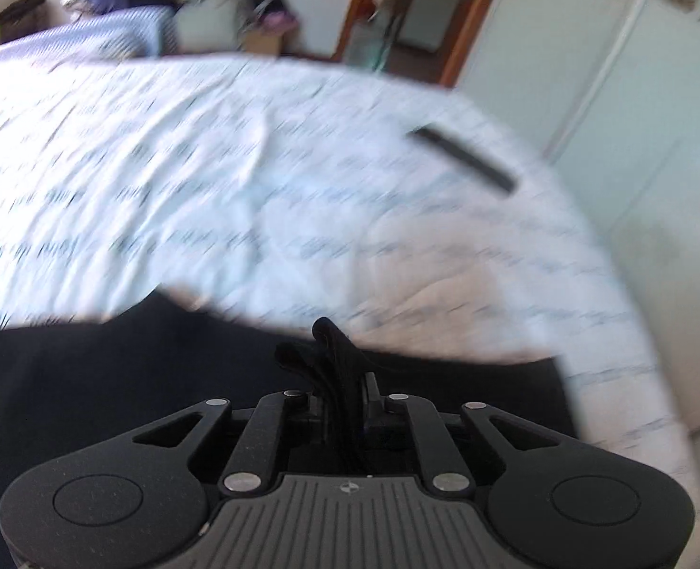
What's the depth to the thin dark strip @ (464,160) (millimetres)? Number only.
417

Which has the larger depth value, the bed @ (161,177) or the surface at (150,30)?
surface at (150,30)

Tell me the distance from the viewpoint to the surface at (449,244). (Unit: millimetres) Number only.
301

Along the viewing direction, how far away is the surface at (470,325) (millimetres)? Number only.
249

